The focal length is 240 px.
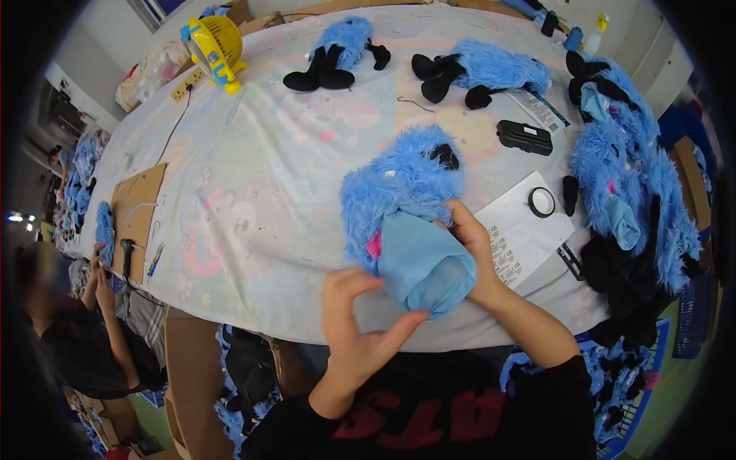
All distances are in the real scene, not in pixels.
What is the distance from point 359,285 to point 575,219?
1.205 feet

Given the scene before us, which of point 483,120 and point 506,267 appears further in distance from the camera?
point 483,120

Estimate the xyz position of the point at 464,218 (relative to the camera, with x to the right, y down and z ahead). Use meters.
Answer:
(0.090, -0.008, 0.215)

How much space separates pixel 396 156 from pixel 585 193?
325 mm

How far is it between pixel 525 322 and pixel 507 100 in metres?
0.394

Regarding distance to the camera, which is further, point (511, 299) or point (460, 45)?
point (460, 45)

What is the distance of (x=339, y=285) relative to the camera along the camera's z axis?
0.589ft

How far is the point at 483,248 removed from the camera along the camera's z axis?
0.212 m

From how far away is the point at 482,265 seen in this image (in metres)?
0.212

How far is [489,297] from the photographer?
0.216 m

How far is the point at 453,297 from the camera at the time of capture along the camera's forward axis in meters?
0.209

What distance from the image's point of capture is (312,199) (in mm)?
364

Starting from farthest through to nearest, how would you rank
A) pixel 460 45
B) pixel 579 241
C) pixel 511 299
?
pixel 460 45
pixel 579 241
pixel 511 299

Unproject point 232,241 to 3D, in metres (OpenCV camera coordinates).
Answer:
(-0.243, 0.026, 0.364)

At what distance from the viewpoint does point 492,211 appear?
31.0cm

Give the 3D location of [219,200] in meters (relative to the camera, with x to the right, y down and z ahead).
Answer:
(-0.300, -0.053, 0.398)

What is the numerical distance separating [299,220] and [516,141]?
378 mm

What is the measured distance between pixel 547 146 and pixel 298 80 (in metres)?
0.497

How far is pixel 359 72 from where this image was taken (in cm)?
43.4

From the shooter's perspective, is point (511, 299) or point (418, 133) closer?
point (511, 299)

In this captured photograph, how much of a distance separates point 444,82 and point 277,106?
1.141ft

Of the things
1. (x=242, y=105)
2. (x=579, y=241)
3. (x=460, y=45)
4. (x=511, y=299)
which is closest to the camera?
(x=511, y=299)

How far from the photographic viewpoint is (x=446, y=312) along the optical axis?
0.210m
